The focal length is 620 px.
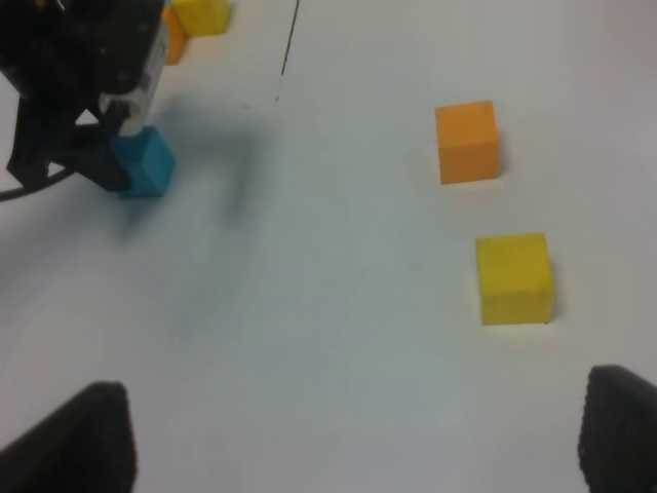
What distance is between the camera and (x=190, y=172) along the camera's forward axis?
0.523 m

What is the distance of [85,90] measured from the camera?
38.6cm

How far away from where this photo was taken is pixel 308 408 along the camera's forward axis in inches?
14.75

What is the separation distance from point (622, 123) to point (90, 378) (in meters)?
0.417

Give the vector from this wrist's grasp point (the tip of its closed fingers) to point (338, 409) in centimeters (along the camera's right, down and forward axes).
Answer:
(0.3, 6.4, 25.1)

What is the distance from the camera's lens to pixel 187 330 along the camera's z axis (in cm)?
42.6

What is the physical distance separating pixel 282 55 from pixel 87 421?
1.758 ft

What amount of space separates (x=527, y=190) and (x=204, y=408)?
0.264 meters

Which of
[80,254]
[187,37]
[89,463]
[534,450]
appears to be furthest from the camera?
[187,37]

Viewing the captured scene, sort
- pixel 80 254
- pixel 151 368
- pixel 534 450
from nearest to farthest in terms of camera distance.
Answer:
pixel 534 450 < pixel 151 368 < pixel 80 254

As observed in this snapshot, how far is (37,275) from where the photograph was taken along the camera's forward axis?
19.13 inches

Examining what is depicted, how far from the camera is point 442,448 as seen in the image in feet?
1.130

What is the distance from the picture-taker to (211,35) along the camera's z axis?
0.635 m

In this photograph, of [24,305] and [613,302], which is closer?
[613,302]

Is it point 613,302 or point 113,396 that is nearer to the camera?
point 113,396

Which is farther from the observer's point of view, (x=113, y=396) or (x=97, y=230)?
(x=97, y=230)

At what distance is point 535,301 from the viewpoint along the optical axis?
0.359 m

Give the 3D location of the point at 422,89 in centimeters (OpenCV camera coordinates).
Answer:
(8.1, -13.6, 52.4)

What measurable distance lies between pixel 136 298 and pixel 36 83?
0.528ft

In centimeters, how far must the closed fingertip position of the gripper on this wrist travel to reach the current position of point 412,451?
24.5

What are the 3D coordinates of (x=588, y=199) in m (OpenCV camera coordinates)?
(0.179, -0.034, 0.424)

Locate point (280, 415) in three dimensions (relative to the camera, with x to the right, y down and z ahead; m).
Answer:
(-0.027, 0.100, 0.376)

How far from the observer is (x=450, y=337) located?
383 mm

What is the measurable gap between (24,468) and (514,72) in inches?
19.80

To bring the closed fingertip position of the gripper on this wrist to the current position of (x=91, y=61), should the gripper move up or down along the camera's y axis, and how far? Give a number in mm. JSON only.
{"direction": "up", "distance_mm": 144}

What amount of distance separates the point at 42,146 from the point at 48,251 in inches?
5.66

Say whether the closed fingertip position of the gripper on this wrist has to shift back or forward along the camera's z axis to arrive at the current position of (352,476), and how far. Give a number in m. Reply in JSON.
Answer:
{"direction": "forward", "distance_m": 0.225}
